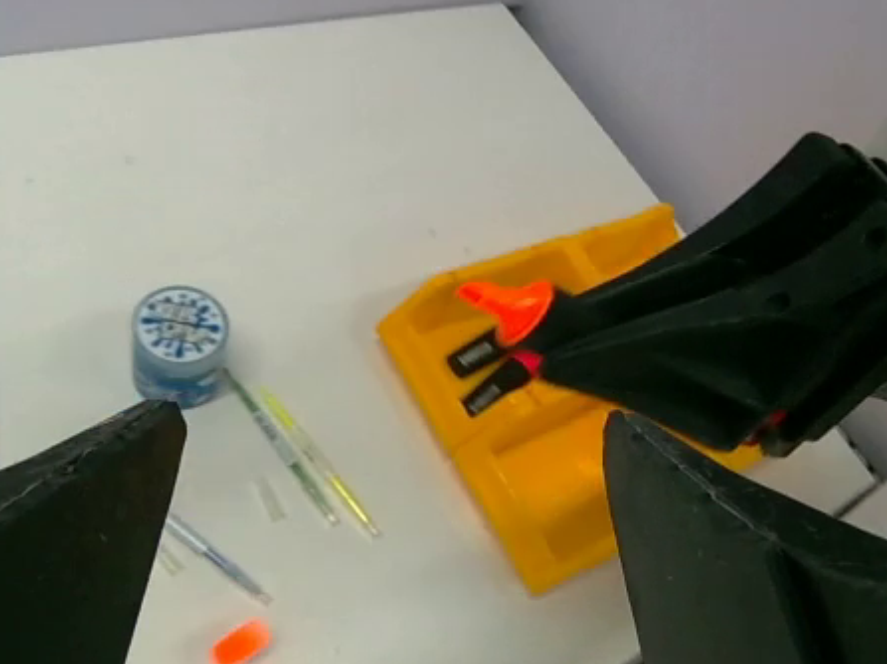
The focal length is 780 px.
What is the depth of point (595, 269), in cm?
67.4
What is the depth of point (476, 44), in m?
0.92
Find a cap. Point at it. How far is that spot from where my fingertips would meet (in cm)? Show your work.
Where the fingertips would meet: pixel (387, 424), depth ≈ 14.9 cm
Cap: pixel (245, 643), depth ≈ 49.9 cm
Forward = object depth - fingertip depth = 49.9 - 14.9 = 35.0 cm
Right of the fingertips ≈ -10.5 cm
Down from the fingertips ≈ 17.9 cm
Total distance = √(forward² + right² + down²) = √(35.0² + (-10.5)² + 17.9²) = 40.7 cm
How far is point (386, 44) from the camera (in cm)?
87.1
